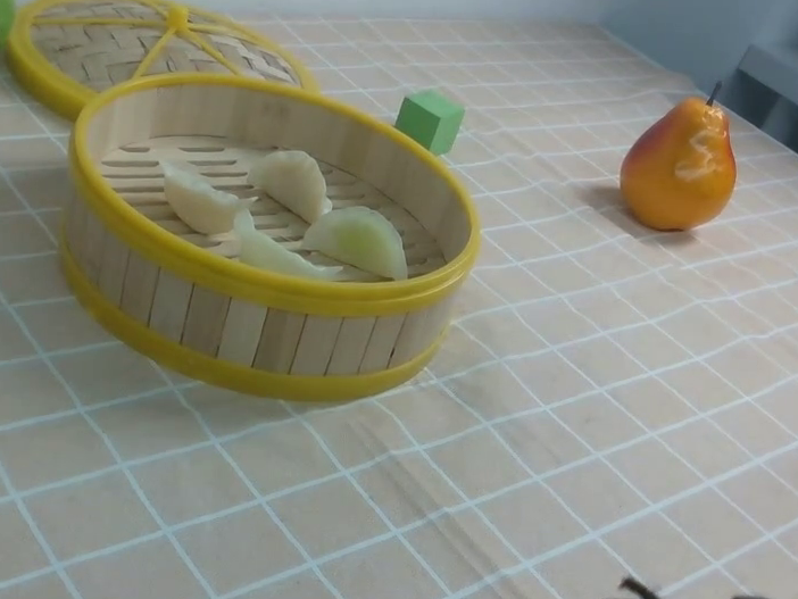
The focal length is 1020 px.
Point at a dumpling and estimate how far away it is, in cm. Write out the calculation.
Position in the image: (287, 176)
Edges: (262, 158), (330, 203)
Apparent span = √((330 − 262)² + (203 − 158)²) = 82 px
Real span ≈ 4.8 cm
Depth = focal length × real span / apparent span = 1020 × 4.8 / 82 = 59.7 cm
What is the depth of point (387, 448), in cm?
49.5
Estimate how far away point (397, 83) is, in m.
0.85
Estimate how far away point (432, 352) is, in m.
0.55
